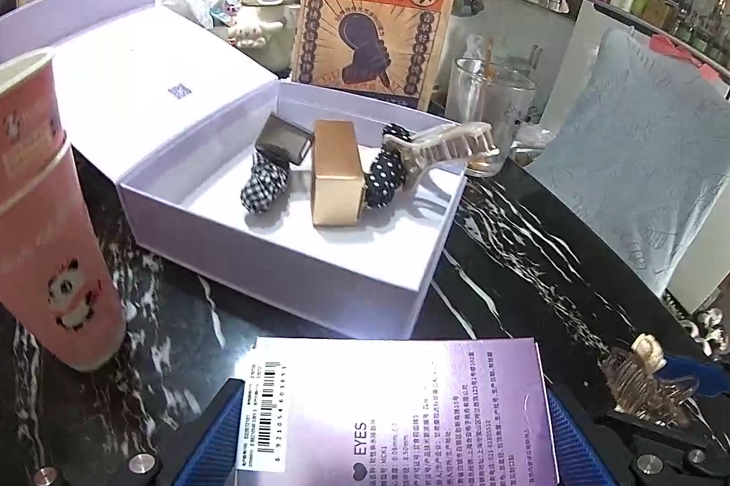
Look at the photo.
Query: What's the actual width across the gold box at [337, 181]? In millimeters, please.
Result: Something like 37 mm.
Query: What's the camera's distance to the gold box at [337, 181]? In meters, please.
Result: About 0.261 m from the camera.
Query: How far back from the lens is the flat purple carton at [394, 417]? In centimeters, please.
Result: About 9.9 cm from the camera.
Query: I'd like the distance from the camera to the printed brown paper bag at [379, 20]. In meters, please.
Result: I'd estimate 0.319 m.
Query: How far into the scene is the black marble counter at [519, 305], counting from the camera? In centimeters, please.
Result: About 27.3 cm.
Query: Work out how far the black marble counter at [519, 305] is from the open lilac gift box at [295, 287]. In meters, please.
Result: Somewhere around 0.161 m.
